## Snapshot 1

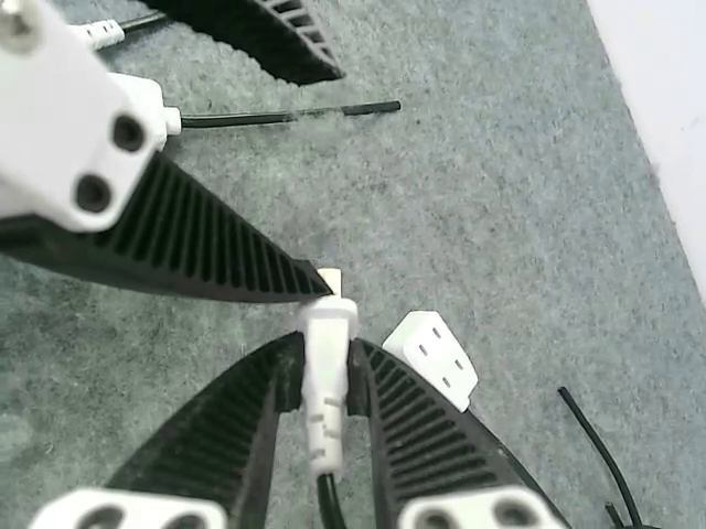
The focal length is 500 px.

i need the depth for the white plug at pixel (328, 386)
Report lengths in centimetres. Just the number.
11.8
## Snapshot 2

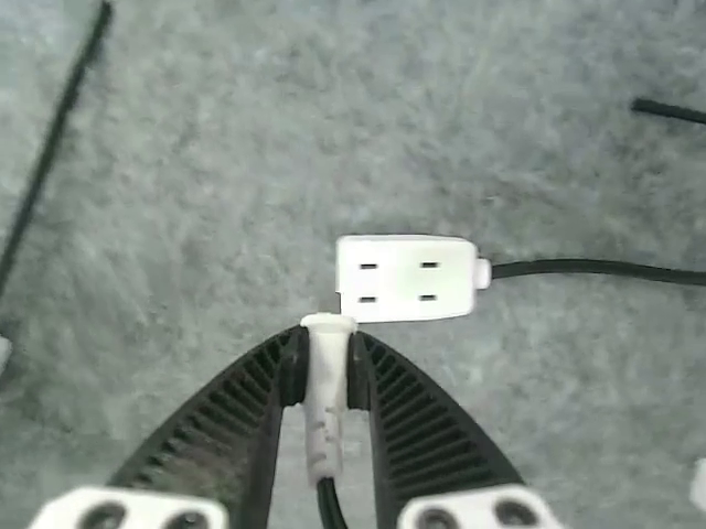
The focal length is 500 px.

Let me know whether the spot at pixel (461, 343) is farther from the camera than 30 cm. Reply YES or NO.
NO
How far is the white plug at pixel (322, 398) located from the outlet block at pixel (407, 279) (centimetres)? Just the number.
7.2
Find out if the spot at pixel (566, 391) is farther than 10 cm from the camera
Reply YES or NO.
YES
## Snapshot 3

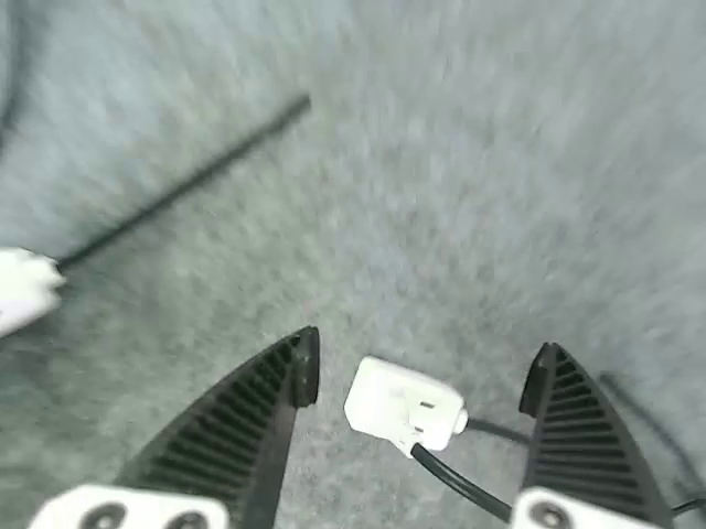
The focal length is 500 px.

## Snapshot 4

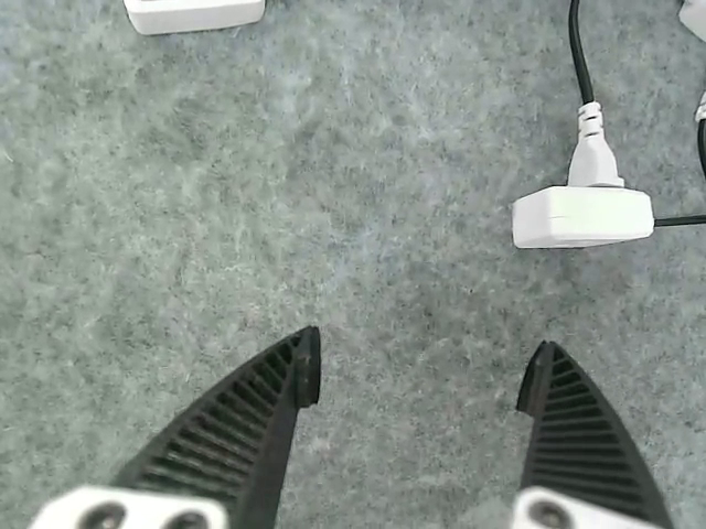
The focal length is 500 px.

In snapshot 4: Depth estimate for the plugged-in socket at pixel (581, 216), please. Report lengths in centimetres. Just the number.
19.2
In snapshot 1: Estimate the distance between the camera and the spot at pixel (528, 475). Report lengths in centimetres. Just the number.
27.8
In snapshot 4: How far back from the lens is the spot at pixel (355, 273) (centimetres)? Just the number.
20.5
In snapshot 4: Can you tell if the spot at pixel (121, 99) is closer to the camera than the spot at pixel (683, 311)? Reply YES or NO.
YES
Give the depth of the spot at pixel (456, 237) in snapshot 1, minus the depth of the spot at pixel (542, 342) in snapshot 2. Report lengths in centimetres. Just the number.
9.5
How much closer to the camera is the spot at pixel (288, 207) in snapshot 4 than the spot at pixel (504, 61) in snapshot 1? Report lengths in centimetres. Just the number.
15.4
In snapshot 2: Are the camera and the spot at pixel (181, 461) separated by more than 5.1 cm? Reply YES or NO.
YES
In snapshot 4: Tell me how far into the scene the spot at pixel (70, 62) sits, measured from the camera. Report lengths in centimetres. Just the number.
18.7
